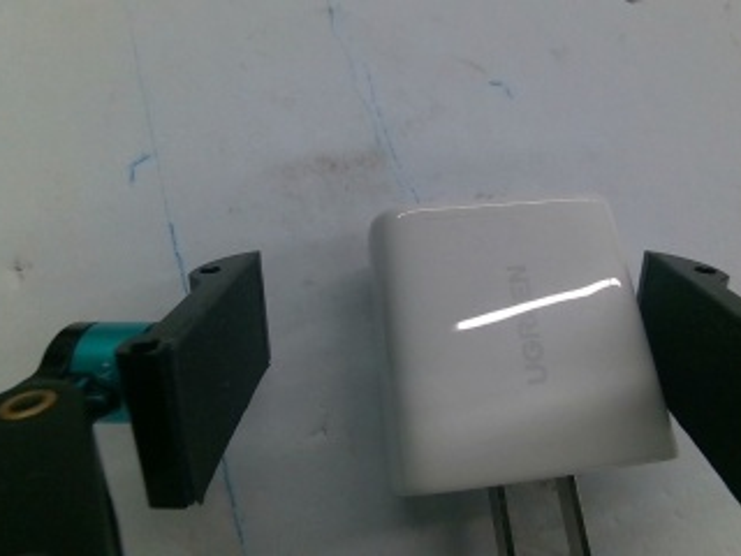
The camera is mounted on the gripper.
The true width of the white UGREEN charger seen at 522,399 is 4.3 centimeters.
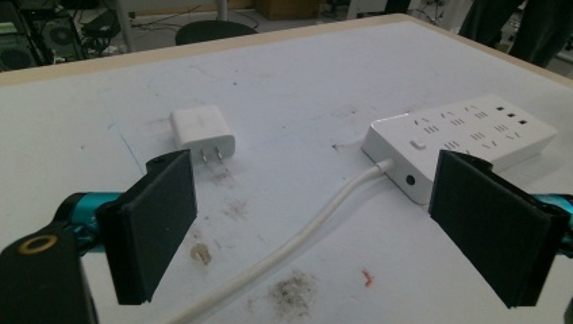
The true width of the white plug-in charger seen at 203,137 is 4.5 centimeters.
